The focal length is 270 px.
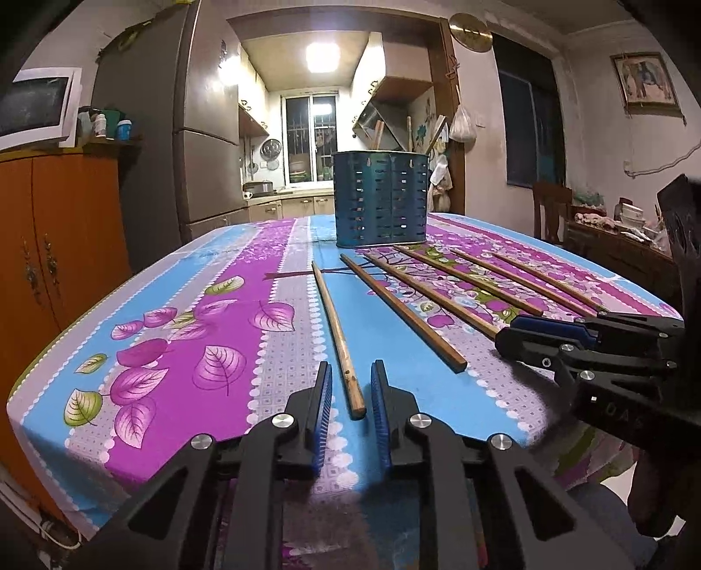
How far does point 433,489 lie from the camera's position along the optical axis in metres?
0.05

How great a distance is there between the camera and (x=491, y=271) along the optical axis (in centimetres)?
28.2

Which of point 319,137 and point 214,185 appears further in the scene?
point 319,137

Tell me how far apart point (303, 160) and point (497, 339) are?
150.96 inches

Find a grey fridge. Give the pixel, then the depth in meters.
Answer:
(175, 145), 0.678 meters

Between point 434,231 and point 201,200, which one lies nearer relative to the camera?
point 434,231

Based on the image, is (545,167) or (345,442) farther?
(545,167)

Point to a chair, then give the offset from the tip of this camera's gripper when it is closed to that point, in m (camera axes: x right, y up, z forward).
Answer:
[550, 211], offset (1.525, 0.698, 1.417)

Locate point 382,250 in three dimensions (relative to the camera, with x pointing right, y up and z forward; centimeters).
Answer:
(4.6, 6.7, 37.0)

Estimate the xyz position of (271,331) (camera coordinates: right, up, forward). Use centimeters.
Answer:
(-5.4, -2.3, 18.1)

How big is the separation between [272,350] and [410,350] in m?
0.08

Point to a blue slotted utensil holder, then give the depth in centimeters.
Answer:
[380, 200], 36.3 centimeters

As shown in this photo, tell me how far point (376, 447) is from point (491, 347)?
99 mm

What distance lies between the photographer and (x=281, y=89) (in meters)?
2.76

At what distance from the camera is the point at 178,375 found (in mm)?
134

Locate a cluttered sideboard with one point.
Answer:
(622, 237)

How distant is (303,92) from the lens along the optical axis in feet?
9.44

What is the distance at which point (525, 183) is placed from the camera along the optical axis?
1566mm

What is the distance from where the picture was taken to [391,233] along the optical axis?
0.39 meters

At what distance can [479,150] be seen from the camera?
4.549 ft

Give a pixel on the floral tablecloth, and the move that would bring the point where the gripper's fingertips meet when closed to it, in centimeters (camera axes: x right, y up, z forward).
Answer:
(197, 333), offset (-11.3, 0.8, 4.8)

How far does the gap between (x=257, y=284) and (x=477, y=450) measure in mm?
248
